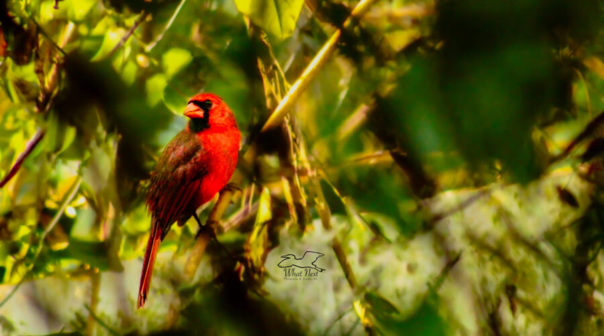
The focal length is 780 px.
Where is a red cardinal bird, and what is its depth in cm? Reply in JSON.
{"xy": [190, 172], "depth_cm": 70.7}
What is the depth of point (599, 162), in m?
0.72
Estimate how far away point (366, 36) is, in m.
0.73
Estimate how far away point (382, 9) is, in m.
0.73
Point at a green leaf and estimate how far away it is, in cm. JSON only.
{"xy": [260, 230], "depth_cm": 71.8}
